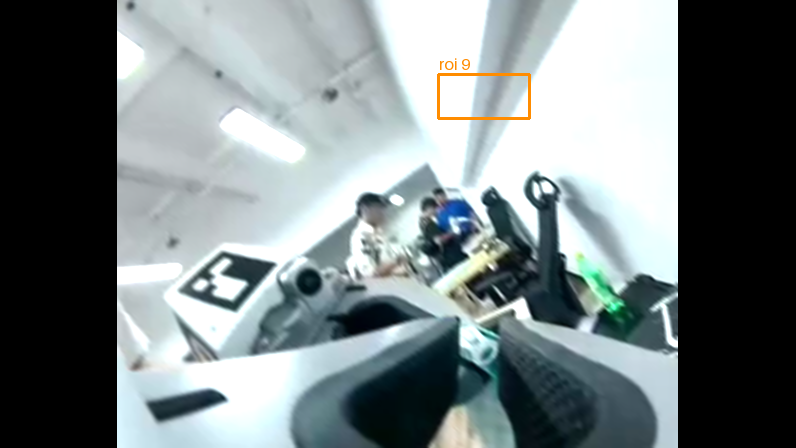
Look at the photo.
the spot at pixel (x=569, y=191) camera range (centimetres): 116.7
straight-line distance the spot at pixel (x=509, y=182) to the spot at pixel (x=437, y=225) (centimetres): 128.1
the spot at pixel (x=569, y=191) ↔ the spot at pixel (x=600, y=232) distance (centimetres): 27.4
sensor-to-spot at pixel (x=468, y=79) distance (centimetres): 106.1
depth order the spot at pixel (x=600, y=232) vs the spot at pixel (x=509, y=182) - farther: spot at pixel (x=509, y=182)
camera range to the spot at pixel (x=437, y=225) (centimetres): 322.8
